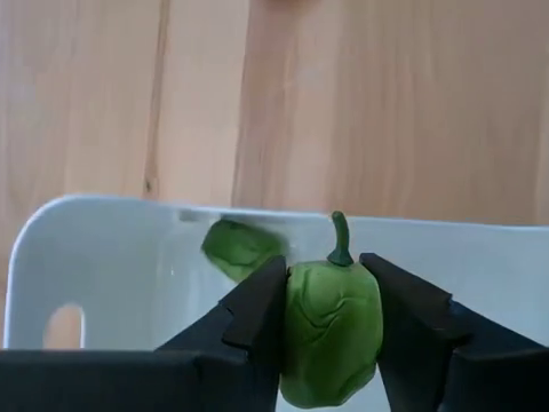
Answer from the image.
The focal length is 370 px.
Find the depth of the point at <424, 342>. Answer in a sentence. Answer: From the lens, the point at <424, 342> is about 6.2 cm away.
Estimate the camera's range to the point at <14, 135>. Answer in a sentence. Answer: From the lens, the point at <14, 135> is about 20.8 cm away.
Estimate the distance between the camera and the point at <92, 381>. Answer in a sentence. Answer: The z-distance from the camera to the point at <92, 381> is 3.5 cm.
distance from camera to the point at <159, 108>? Answer in a sentence. Answer: Looking through the camera, the point at <159, 108> is about 19.4 cm away.
Using depth, how far is the point at <14, 135> from the point at <340, 141>? Answer in a sentence. Answer: Measured point to point, the point at <14, 135> and the point at <340, 141> are 17.8 cm apart.
